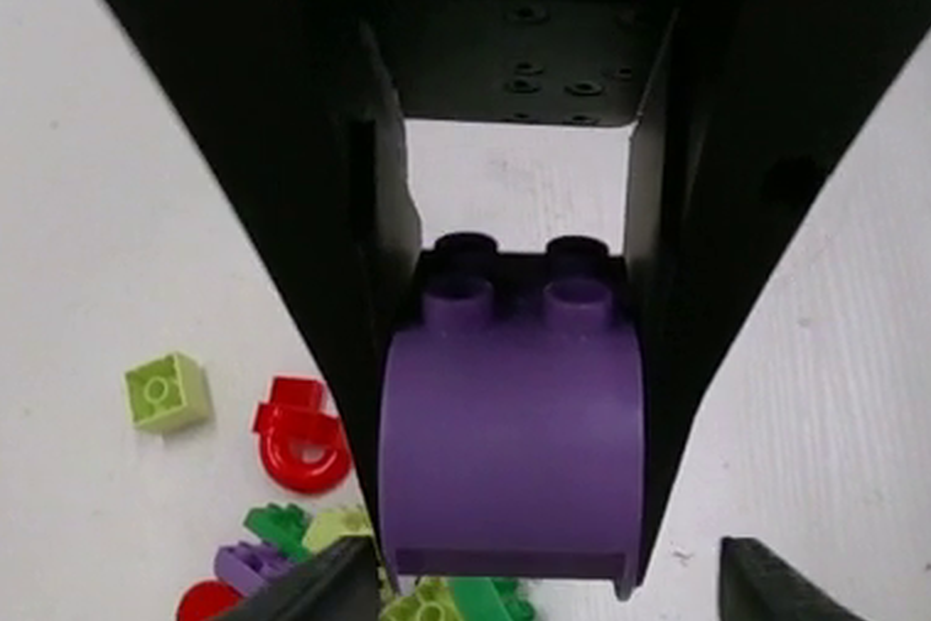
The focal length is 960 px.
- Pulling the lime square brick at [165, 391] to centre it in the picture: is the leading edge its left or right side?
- right
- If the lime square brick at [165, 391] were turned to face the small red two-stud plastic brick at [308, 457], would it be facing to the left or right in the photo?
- right
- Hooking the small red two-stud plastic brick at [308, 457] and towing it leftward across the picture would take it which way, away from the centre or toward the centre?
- away from the centre
